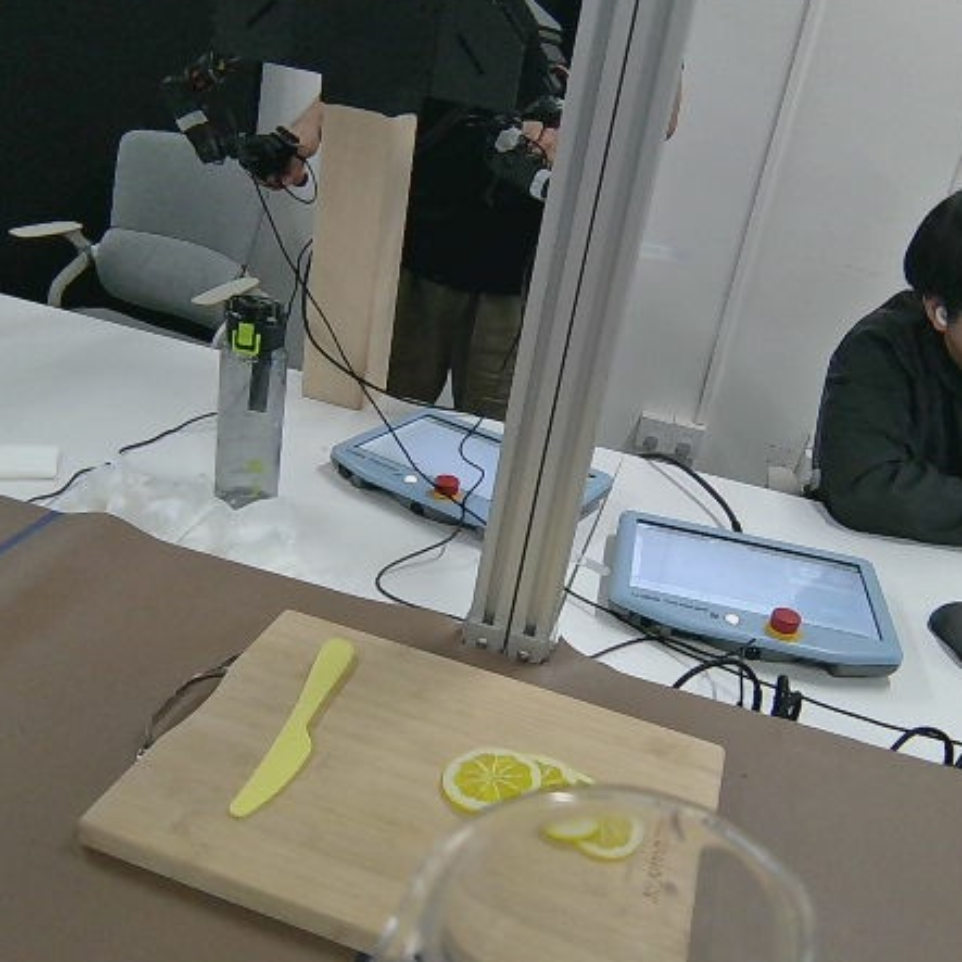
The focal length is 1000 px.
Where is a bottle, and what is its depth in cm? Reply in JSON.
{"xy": [255, 322], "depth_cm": 100.6}
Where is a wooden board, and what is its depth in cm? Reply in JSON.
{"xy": [333, 850], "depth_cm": 54.6}
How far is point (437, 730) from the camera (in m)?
0.646
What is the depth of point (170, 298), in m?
2.440
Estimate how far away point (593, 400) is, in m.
0.657
